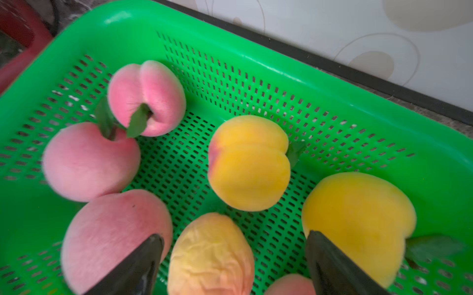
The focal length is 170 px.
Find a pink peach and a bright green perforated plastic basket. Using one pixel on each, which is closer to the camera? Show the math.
Pink peach: at (146, 83), depth ≈ 15.9 cm
Bright green perforated plastic basket: at (360, 133), depth ≈ 12.8 cm
Depths: 12.8 < 15.9
Closer: bright green perforated plastic basket
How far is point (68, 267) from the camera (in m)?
0.120
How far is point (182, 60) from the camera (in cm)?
17.8
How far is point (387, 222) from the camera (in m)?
0.114
